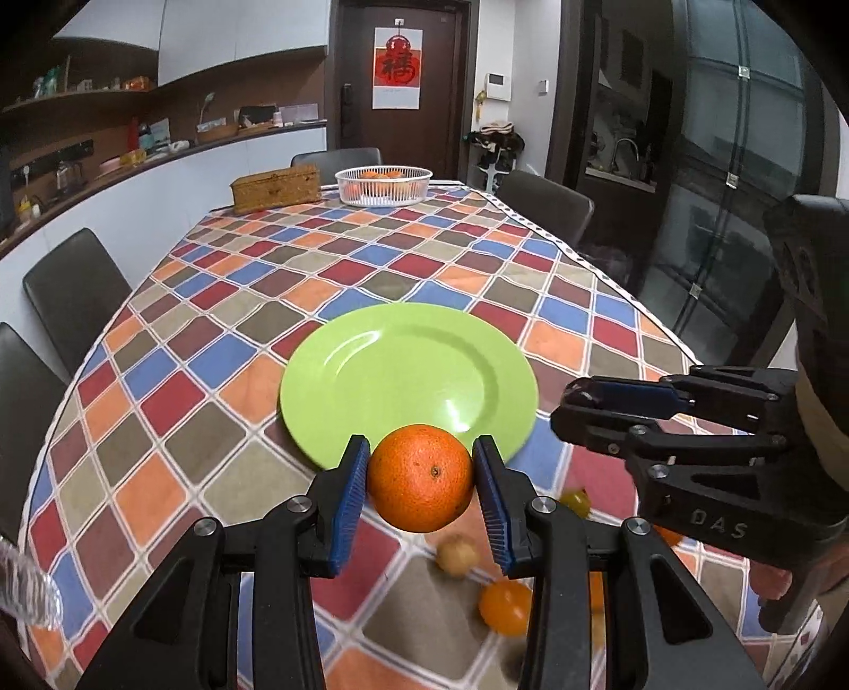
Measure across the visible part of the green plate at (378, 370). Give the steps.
Physical span ≈ 22.0 cm
Edge pixels: (280, 390), (534, 377)
Span in the image = √((534 - 280)² + (390 - 377)²) = 254 px
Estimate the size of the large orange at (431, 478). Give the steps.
Physical span ≈ 3.8 cm
Edge pixels: (367, 478), (473, 478)
Span in the image = 473 - 367 = 106 px
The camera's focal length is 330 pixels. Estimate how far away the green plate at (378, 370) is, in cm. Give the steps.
Distance = focal length × physical span / span in the image = 330 × 22.0 / 254 = 28.6 cm
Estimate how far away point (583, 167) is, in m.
1.541
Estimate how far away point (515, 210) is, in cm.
77.4
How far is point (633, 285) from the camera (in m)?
1.315
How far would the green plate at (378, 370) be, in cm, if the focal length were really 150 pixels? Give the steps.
Distance = focal length × physical span / span in the image = 150 × 22.0 / 254 = 13.0 cm
